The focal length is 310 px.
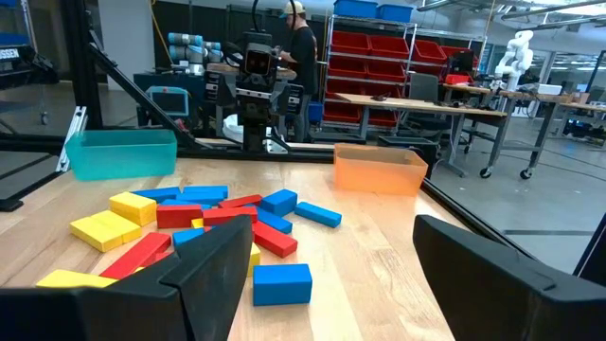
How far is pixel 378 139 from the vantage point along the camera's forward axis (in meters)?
2.625

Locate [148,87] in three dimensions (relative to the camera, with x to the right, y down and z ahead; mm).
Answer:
(-1302, -709, 2546)

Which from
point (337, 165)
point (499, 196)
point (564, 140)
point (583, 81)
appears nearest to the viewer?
point (337, 165)

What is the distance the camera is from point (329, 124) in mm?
4712

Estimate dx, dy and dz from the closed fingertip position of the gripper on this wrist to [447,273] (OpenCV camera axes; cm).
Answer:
(3.0, 1.0, -2.4)

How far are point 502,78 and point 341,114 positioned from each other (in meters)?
2.118

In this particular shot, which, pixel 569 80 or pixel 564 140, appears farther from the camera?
pixel 564 140

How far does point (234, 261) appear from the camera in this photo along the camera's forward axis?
90mm

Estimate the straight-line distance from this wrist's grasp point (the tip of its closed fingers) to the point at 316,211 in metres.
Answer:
0.387

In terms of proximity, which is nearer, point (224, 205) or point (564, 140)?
point (224, 205)

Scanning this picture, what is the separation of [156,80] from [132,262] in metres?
2.564

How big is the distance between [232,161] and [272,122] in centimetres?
13.2

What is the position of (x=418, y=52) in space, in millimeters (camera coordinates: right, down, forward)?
(1718, -1787, 4548)

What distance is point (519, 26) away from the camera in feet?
14.682

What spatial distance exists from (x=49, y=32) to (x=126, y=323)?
5.985m

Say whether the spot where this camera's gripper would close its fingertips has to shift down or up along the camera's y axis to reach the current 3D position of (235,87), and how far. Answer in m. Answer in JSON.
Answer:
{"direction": "up", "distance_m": 0.172}

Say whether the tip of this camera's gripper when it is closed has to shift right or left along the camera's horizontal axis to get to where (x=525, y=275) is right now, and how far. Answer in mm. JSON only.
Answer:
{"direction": "right", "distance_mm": 36}

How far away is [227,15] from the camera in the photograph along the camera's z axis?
4340 mm

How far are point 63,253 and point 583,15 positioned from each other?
6.059 meters

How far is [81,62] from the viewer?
62.0 centimetres

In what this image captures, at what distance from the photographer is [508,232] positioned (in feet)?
7.694

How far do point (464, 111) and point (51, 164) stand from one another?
3.502m

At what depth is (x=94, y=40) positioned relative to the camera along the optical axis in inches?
24.35

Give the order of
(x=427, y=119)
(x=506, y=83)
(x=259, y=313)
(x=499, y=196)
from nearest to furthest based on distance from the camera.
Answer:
(x=259, y=313)
(x=499, y=196)
(x=506, y=83)
(x=427, y=119)

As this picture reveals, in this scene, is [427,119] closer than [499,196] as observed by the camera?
No

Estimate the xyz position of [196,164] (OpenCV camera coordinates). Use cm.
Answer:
(-24.3, -1.8, 69.3)

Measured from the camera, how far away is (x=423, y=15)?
4598mm
